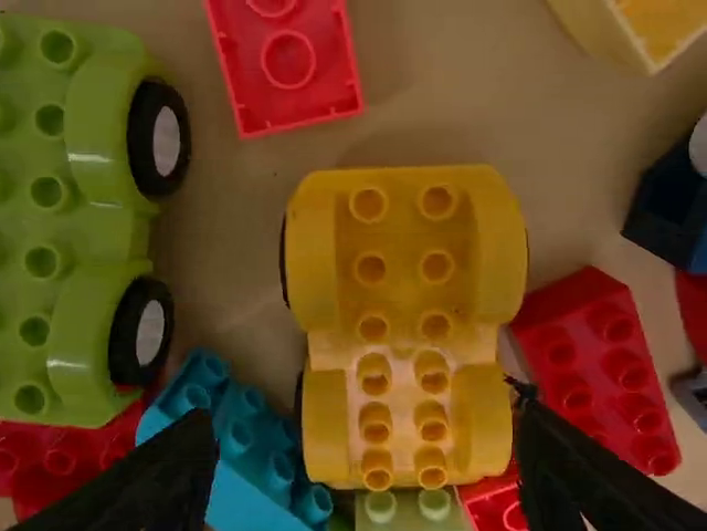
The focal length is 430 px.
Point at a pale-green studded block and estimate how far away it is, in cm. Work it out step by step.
Pixel: (410, 511)
Edges: (354, 508), (465, 508)
Span in the image = 465 - 354 = 111 px
Actual span ≈ 3.4 cm
Distance = focal length · actual span / span in the image = 430 · 3.4 / 111 = 13.2 cm
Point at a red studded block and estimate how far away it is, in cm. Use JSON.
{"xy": [603, 370], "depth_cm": 12.2}
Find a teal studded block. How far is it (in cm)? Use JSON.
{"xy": [244, 443], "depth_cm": 12.0}
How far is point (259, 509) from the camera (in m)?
0.118
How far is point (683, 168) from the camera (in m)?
0.116
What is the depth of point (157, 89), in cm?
10.1
